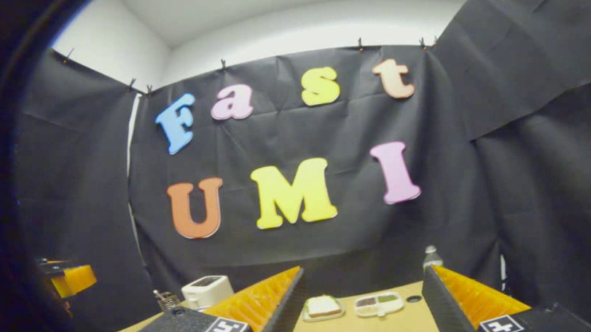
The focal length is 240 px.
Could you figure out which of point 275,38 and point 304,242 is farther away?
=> Point 275,38.
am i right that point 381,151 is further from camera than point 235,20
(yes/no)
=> No.
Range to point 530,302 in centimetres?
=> 42.5 cm.
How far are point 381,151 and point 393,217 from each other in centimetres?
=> 37.4 cm.
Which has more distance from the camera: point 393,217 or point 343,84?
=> Point 343,84.
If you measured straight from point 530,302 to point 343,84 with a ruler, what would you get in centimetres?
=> 162.7 cm.
